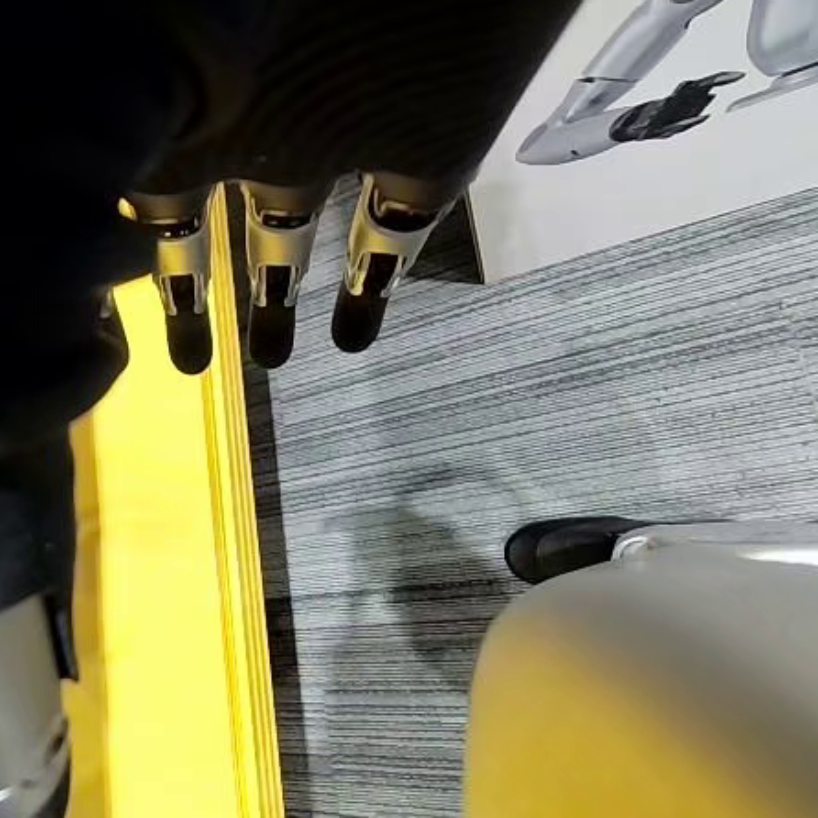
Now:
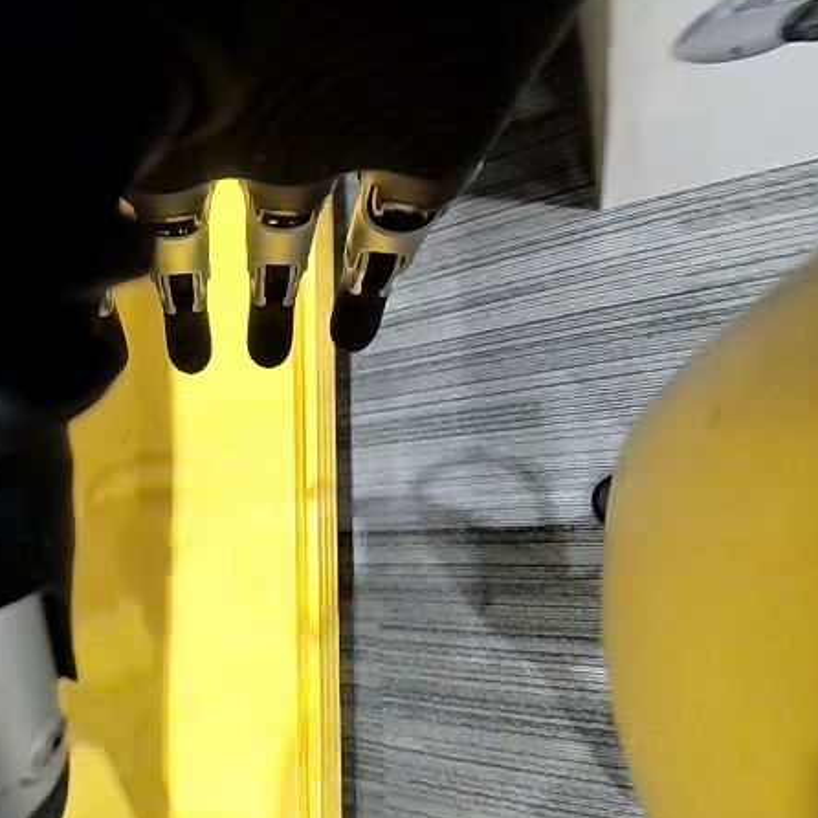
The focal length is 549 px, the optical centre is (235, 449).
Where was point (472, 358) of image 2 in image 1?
[383, 424]
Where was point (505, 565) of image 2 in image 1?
[434, 622]
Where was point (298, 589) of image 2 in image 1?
[233, 672]
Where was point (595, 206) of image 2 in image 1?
[479, 280]
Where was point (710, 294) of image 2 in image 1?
[588, 356]
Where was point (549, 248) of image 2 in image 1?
[442, 320]
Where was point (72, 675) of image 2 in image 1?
on the gripper
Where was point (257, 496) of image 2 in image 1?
[187, 581]
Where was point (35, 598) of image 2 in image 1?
on the gripper
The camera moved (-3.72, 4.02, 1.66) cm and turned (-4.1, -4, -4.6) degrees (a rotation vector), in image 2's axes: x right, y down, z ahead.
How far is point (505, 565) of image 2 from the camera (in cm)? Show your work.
Same point in image 1: (434, 622)
Lens distortion: small
Corrected for the turn = (434, 622) rotated by (4.1, 4, 4.6) degrees = (461, 601)
Shift in x = 461 - 505 = -44 px
Pixels from centre = 461 - 235 = 226 px
Depth = (focal length * move right - pixels from centre * move ahead) / shift = (549 * (-3.72) - 226 * 1.66) / (-44) = (-2042.28 - 375.16) / (-44) = -2417.44 / (-44) = 54.9 cm
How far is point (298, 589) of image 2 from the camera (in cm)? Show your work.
Same point in image 1: (233, 672)
Lens distortion: small
Corrected for the turn = (233, 672) rotated by (4.1, 4, 4.6) degrees = (255, 628)
Shift in x = 255 - 298 = -43 px
Pixels from centre = 255 - 235 = 20 px
Depth = (focal length * move right - pixels from centre * move ahead) / shift = (549 * (-3.72) - 20 * 1.66) / (-43) = (-2042.28 - 33.2) / (-43) = -2075.48 / (-43) = 48.3 cm
